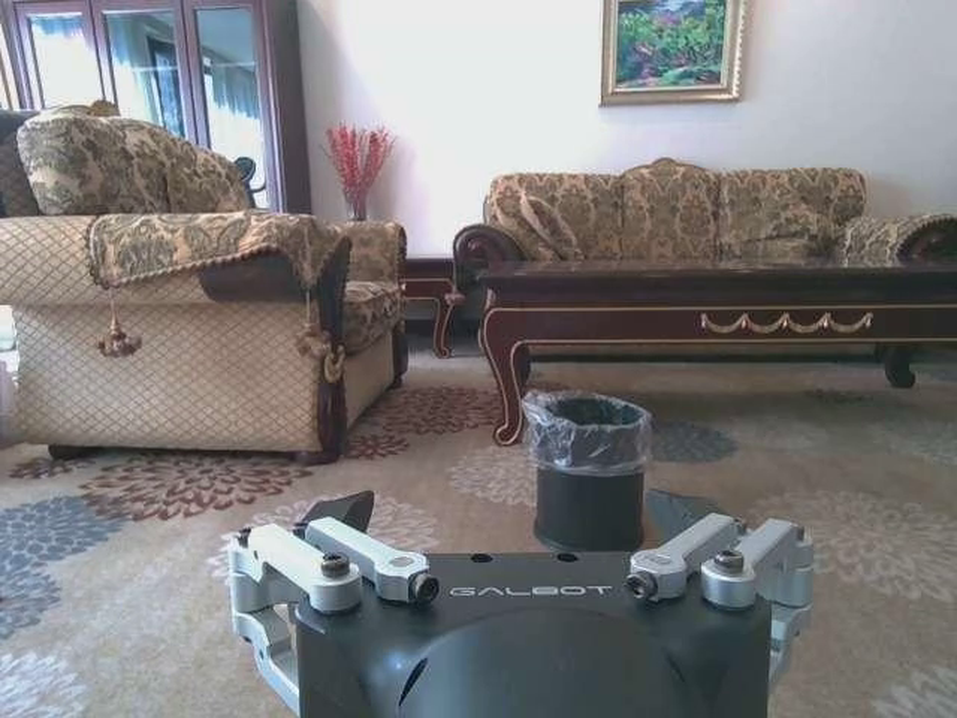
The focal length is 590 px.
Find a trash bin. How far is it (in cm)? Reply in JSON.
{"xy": [589, 440], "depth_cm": 105.5}
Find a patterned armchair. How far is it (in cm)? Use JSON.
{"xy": [187, 317], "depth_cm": 149.9}
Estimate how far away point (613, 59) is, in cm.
330.1
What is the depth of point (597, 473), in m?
1.05
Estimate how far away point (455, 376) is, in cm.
258.1
